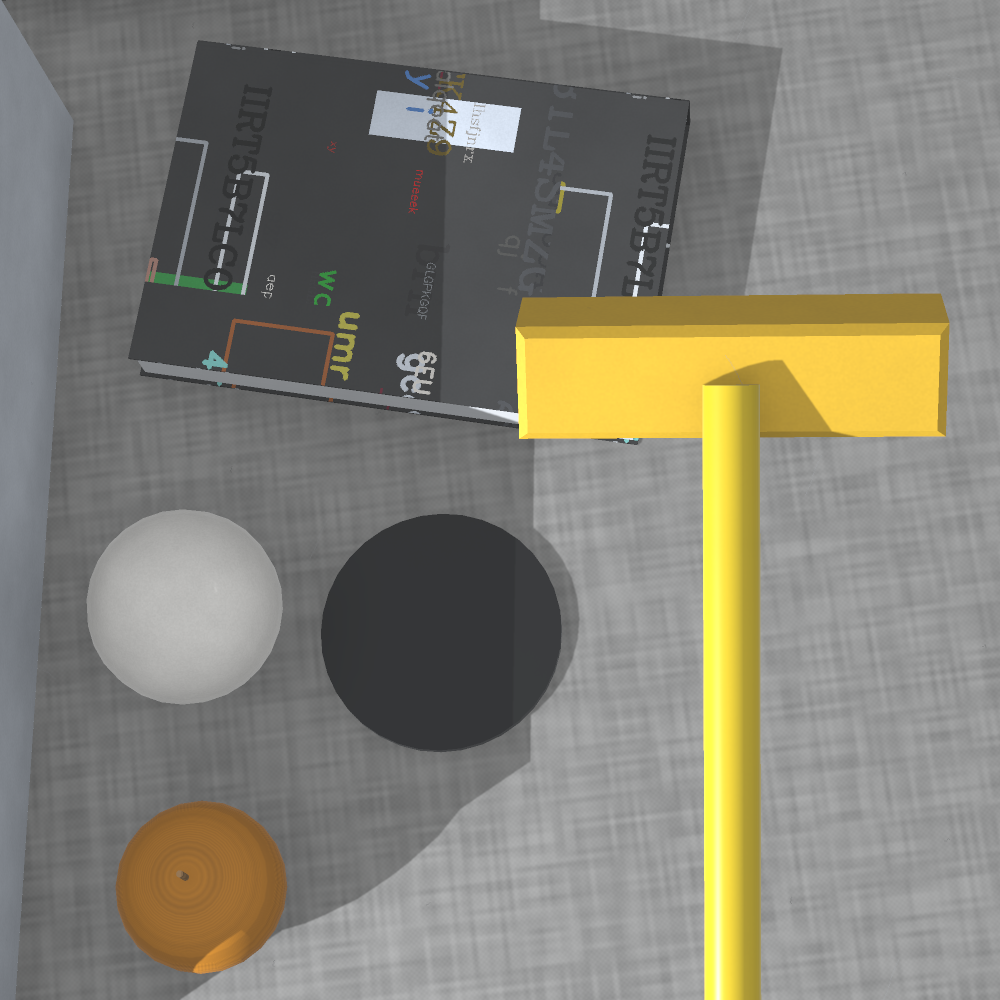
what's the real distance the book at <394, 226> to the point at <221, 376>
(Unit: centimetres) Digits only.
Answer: 9.0
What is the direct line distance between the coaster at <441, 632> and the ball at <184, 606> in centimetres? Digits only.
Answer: 10.9
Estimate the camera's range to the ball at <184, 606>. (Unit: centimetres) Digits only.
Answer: 90.0
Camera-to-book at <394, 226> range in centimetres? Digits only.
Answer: 98.6
